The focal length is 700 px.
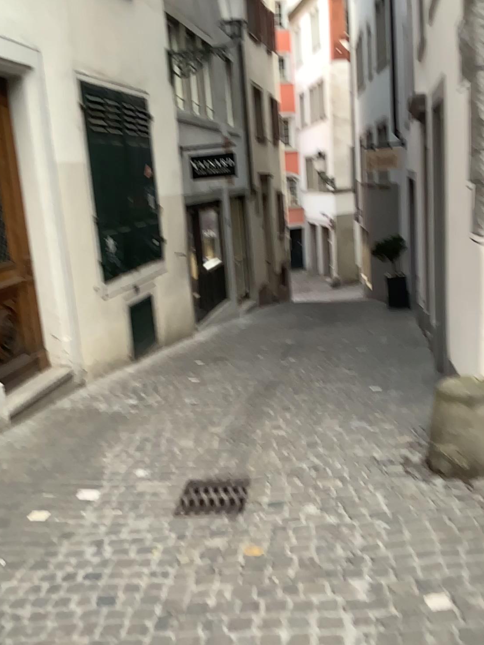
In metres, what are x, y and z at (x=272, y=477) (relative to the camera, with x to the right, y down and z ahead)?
(0.17, 0.89, 4.04)

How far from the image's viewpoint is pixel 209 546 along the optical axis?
3230 millimetres

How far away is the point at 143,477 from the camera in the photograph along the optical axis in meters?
4.20

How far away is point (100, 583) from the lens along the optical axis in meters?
2.97

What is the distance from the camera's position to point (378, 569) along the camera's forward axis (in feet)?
9.30

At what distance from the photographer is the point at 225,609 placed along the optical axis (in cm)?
268

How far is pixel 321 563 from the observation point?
295 cm

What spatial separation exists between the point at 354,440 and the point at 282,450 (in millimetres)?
471

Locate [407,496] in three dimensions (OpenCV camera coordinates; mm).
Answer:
(836, 880, 3519)

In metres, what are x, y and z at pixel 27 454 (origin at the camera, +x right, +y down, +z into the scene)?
(-1.44, 0.88, 4.69)

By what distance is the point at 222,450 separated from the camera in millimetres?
4572

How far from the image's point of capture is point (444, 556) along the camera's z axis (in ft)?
9.44

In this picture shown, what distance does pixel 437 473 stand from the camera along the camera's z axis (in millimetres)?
3747
